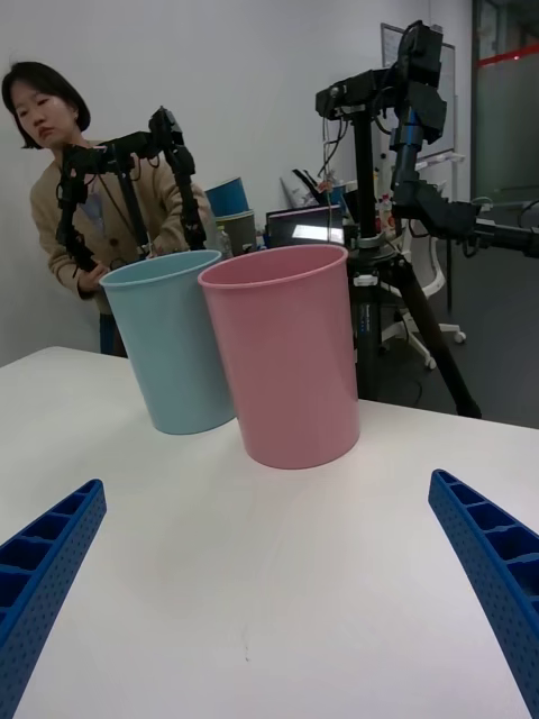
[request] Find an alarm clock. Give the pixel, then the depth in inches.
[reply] I don't see the alarm clock anywhere in the frame.
[request] Is it pixel (520, 382) or the light blue bin located at (170, 343) that's farther from the camera? Use a full sentence.
[reply] Of pixel (520, 382) and the light blue bin located at (170, 343), the one with the larger depth is pixel (520, 382).
[request] Find a pink bin. Give the pixel, then the depth in inches.
[reply] (288, 354), 17.1 inches
[request] Check whether the distance from the camera to pixel (326, 647) exceeds 5 inches. (yes/no)
[reply] yes
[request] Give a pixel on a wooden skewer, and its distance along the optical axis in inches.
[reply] I'd need a view that shows the wooden skewer, and this one doesn't.
[request] Depth check: which is nearer the camera, pixel (366, 58) or pixel (99, 248)? Use a full sentence.
[reply] From the camera's viewpoint, the closer of pixel (366, 58) and pixel (99, 248) is pixel (99, 248).
